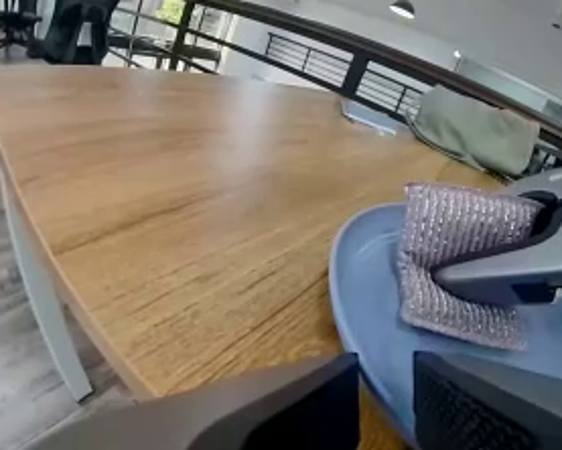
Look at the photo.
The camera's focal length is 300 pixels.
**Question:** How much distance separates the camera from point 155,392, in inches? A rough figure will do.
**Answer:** 5

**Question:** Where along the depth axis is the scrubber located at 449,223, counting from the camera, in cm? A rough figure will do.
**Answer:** 17

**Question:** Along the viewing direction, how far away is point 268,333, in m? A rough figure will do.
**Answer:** 0.15

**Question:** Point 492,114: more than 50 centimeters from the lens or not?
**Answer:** Yes

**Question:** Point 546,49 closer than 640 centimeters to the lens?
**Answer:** Yes

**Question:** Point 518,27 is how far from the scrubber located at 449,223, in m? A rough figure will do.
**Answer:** 6.19

